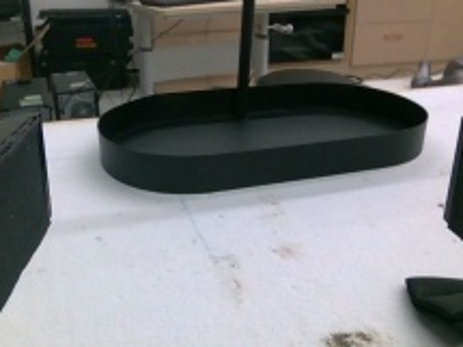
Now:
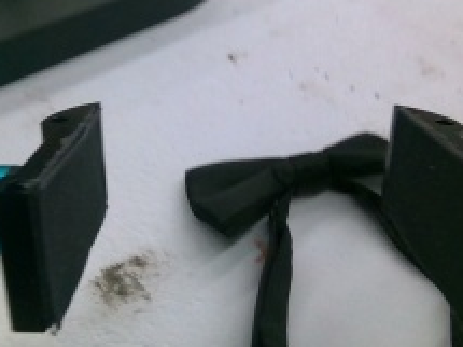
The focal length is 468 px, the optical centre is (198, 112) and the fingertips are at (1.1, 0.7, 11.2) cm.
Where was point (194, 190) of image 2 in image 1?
[418, 291]
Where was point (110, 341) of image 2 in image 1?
out of view
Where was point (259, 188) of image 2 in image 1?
out of view
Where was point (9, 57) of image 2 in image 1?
[253, 165]
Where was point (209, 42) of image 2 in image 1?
[419, 190]
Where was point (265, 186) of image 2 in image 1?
out of view
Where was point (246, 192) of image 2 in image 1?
out of view
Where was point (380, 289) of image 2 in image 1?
out of view
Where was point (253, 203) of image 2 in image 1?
out of view
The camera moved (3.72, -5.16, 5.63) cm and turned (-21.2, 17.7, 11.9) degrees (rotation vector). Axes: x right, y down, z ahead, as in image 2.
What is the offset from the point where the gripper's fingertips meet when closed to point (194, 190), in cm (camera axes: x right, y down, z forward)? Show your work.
Match in image 1: (418, 291)
Lens distortion: small
Without the rotation = (418, 291) rotated by (21.2, -17.7, -11.9) degrees = (263, 74)
Shift in y = 74 − 190 = -116 px
Pixels from centre = 74 − 112 = -38 px
Depth = (focal length × move down − pixels from centre × move ahead) / shift = (468 × (-5.16) − (-38) × 5.63) / (-116) = (-2414.88 − (-213.94)) / (-116) = -2200.94 / (-116) = 19.0 cm
Right of the camera = (x − centre x) × depth / focal length = (194 − 198) × 19.0 / 468 = -0.2 cm
Down from the camera = (y − centre y) × depth / focal length = (190 − 112) × 19.0 / 468 = 3.2 cm
From the fingertips = (right, down, depth) − fingertips = (-0.2, 3.2, 19.0) − (1.1, 0.7, 11.2) = (-1.3, 2.5, 7.8) cm
Is that point where the fingertips would close? no
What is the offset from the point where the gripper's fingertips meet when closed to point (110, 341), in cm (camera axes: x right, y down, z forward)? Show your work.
Match in image 1: out of view, so can't triangulate
Estimated depth ≈ 15.6 cm
Right of the camera = (x − centre x) × depth / focal length = (110 − 198) × 15.6 / 468 = -2.9 cm
Down from the camera = (y − centre y) × depth / focal length = (341 − 112) × 15.6 / 468 = 7.6 cm
From the fingertips = (right, down, depth) − fingertips = (-2.9, 7.6, 15.6) − (1.1, 0.7, 11.2) = (-4.0, 6.9, 4.4) cm
Is that point where the fingertips would close? no
